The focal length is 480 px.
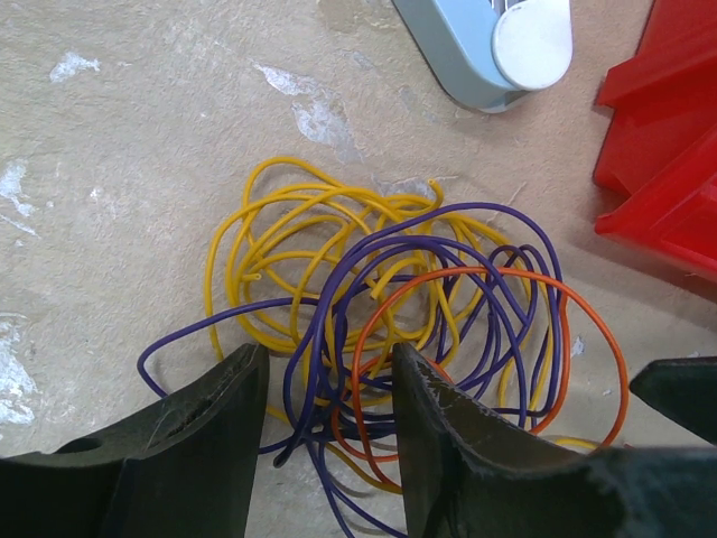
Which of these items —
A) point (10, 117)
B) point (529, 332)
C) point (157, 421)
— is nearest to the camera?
point (157, 421)

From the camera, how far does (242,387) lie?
0.110m

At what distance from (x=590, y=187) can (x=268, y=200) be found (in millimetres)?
120

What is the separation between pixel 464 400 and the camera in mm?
97

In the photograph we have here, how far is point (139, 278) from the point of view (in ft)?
0.470

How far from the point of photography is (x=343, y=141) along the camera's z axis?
0.157 metres

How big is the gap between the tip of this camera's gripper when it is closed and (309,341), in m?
0.012

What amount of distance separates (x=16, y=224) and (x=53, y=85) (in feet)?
0.134

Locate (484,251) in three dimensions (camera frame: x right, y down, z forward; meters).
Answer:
(0.044, -0.006, 0.170)

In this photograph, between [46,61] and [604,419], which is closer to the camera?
[46,61]

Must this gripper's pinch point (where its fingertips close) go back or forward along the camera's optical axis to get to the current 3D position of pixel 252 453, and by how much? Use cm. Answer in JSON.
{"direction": "back", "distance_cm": 2.6}

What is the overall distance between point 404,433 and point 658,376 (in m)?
0.075

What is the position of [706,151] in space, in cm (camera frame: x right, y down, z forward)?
(9.1, -3.0, 12.5)

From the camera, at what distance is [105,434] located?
77mm

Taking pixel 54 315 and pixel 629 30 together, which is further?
pixel 629 30

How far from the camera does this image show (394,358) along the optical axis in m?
0.137

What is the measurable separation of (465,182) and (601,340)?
0.082 m

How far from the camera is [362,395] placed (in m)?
0.154

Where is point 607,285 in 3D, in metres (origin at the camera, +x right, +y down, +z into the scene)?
(0.095, 0.006, 0.184)

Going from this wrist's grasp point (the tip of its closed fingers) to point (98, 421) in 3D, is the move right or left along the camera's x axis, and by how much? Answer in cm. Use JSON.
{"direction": "left", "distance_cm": 6.9}

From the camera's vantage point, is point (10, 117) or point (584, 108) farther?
point (584, 108)

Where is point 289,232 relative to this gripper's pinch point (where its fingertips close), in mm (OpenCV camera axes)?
(-12, -38, 4)

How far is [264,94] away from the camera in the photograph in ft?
0.493

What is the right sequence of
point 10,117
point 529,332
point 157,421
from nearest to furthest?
point 157,421 < point 10,117 < point 529,332

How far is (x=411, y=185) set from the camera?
0.535 ft

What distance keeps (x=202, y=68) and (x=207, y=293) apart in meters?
0.068

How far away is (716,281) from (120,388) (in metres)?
0.199
